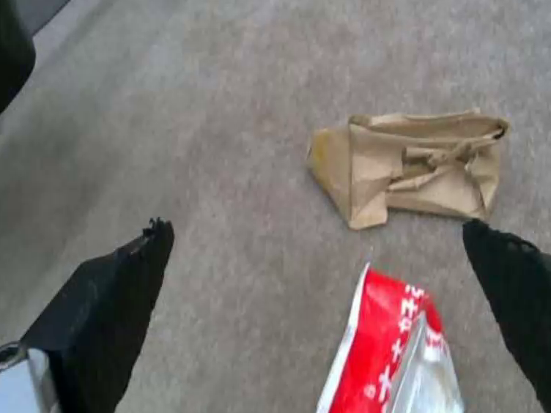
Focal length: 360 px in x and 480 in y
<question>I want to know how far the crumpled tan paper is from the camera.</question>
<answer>Around 0.334 meters.</answer>
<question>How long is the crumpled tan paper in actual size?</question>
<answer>Around 0.168 meters.</answer>
